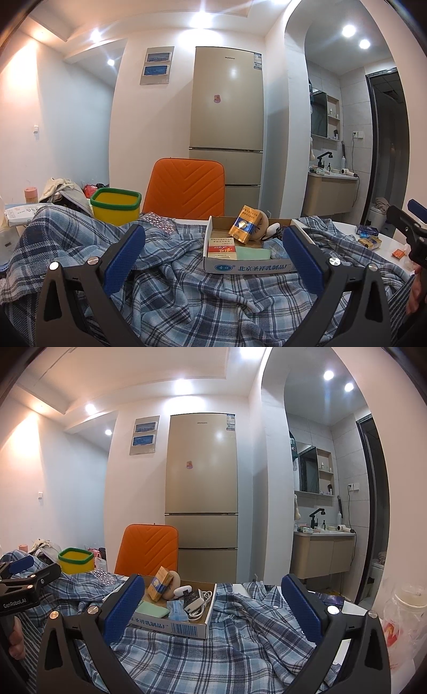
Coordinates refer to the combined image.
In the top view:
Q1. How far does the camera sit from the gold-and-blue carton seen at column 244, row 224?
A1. 38.3 centimeters.

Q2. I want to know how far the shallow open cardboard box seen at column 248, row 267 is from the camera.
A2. 25.8 centimeters.

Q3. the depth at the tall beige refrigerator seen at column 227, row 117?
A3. 106.0 centimeters.

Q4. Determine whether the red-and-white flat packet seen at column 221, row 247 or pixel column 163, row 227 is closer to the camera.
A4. The red-and-white flat packet seen at column 221, row 247.

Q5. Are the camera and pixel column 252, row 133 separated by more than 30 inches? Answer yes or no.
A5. Yes.

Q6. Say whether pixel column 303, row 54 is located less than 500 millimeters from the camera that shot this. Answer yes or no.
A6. No.

